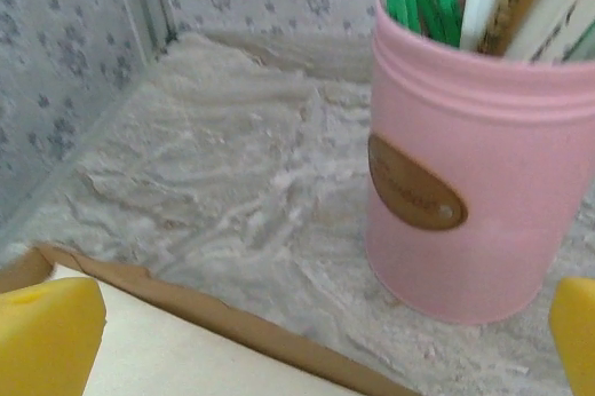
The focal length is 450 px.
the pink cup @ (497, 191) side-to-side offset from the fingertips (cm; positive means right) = 6.6
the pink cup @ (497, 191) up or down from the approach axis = down
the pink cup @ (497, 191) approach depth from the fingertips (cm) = 7.8
